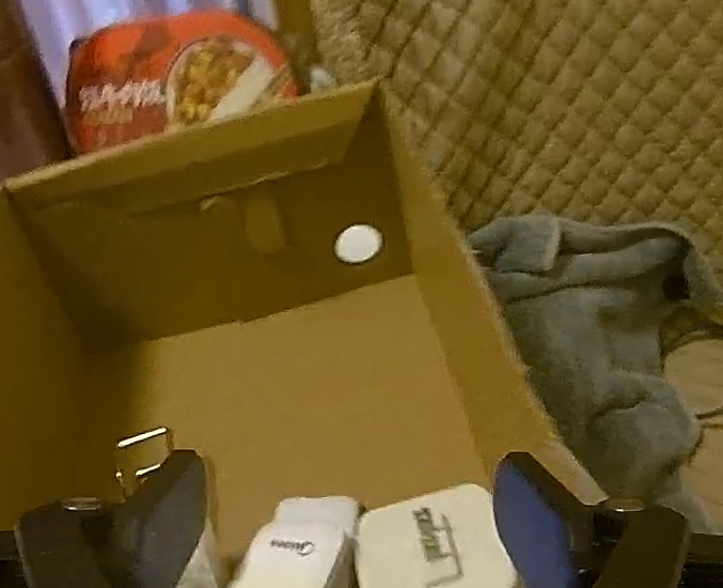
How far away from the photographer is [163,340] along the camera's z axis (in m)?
0.471

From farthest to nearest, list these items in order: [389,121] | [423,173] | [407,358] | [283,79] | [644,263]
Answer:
[644,263] → [283,79] → [407,358] → [389,121] → [423,173]

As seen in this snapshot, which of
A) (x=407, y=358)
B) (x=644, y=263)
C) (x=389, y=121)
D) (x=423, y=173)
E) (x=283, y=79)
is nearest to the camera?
(x=423, y=173)

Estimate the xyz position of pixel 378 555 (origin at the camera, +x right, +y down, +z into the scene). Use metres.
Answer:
(0.007, 0.102, 0.302)

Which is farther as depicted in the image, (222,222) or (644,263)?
(644,263)

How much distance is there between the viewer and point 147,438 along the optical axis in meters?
0.412

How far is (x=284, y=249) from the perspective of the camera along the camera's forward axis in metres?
0.448

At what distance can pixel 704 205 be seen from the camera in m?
0.763

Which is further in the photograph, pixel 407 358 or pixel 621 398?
pixel 621 398

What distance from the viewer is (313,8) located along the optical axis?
0.643 m

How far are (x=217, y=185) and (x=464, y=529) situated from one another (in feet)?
0.722

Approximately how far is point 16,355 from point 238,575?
0.518ft

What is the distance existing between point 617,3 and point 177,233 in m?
0.455

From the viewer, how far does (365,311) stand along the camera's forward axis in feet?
1.513

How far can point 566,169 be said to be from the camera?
2.370 ft

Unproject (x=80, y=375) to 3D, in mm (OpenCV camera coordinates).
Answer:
(-165, 48, 449)

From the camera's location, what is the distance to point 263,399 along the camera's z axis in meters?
0.424

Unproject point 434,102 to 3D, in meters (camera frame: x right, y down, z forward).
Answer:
(0.062, -0.163, 0.668)

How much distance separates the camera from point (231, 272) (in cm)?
45.1

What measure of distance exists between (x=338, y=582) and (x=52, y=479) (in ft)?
0.525

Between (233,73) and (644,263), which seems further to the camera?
(644,263)

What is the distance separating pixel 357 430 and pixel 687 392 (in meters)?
0.499

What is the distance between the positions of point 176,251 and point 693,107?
525 mm
